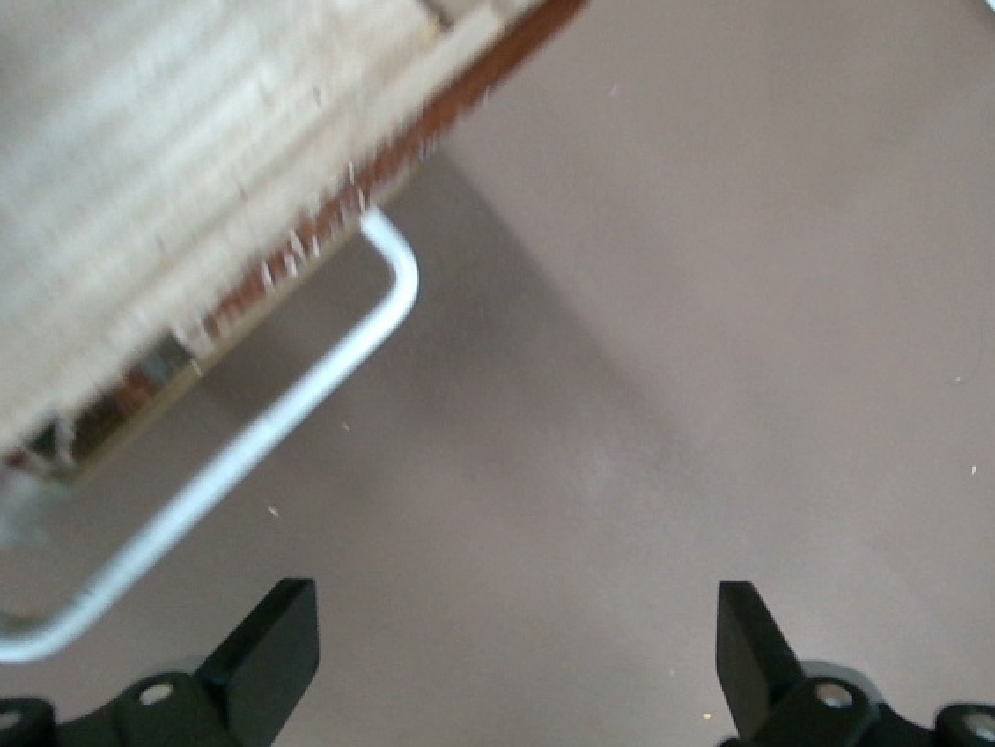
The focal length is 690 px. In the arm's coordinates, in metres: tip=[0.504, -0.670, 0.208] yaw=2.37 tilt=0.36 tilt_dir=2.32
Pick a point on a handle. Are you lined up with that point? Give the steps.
Handle: pixel (18, 638)
Where the gripper would land: (397, 443)
Offset right in the picture ≈ -0.123 m
Offset up in the picture ≈ -0.013 m
Picture right, in the arm's axes = (cos(yaw), sin(yaw)) = (cos(2.37), sin(2.37)) = (-0.717, 0.697)
Picture up, in the arm's axes = (-sin(yaw), cos(yaw)) = (-0.697, -0.717)
Move = offset right × picture right + offset up × picture up = -0.123 × (-0.717, 0.697) + (-0.013) × (-0.697, -0.717) = (0.097, -0.076) m
New position = tip + move = (0.504, -0.670) + (0.097, -0.076) = (0.601, -0.746) m
Length of the move = √(0.097² + (-0.076)²) = 0.123 m
Lined up (within 0.02 m)? 0.123 ≥ 0.02, so no
